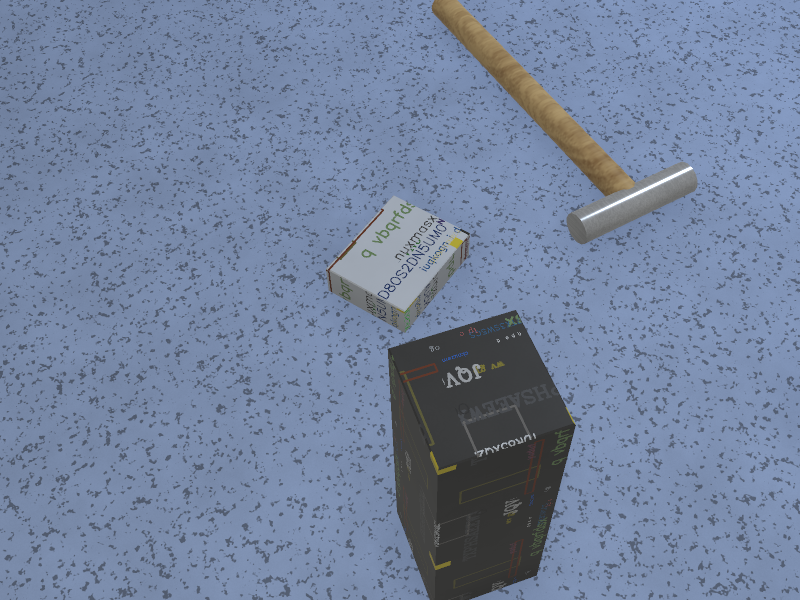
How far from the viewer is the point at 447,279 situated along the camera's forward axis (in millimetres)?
748

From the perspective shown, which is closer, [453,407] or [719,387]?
[453,407]

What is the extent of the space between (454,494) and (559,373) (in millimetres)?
252

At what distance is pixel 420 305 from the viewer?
2.373 ft

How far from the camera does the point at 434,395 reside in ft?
1.518

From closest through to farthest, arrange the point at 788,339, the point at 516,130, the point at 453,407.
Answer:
the point at 453,407 → the point at 788,339 → the point at 516,130

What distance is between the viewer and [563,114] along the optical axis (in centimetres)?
82.2

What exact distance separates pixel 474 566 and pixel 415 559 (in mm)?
67

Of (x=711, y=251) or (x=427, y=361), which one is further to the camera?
(x=711, y=251)

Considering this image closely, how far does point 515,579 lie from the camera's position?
1.978ft

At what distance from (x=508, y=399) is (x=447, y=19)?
1.800 ft

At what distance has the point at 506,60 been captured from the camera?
864 mm

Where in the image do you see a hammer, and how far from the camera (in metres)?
[570,137], 0.808 metres

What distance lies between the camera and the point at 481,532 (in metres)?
0.520

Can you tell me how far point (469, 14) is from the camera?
90.6 centimetres

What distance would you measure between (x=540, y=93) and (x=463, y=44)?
0.108 meters

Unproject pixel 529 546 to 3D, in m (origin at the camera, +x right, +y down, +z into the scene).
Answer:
(0.076, 0.144, 0.563)

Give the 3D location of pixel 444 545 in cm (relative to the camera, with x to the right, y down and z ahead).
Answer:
(2.4, 13.1, 51.6)
